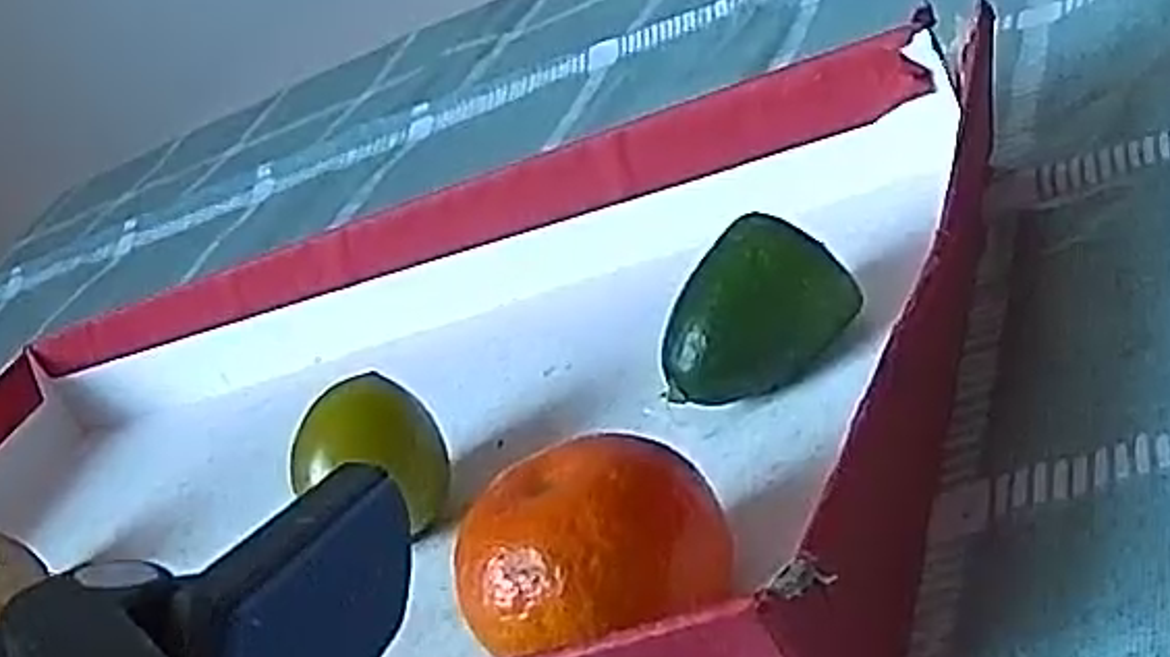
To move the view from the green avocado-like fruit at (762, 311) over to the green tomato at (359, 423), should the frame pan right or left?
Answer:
left
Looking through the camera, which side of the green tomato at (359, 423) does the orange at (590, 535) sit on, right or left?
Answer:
right
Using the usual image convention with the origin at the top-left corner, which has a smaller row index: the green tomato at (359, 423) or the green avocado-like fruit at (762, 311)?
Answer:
the green avocado-like fruit
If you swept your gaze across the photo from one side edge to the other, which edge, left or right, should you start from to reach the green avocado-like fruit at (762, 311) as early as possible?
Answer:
right
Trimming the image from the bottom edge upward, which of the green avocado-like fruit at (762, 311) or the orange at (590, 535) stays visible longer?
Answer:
the green avocado-like fruit
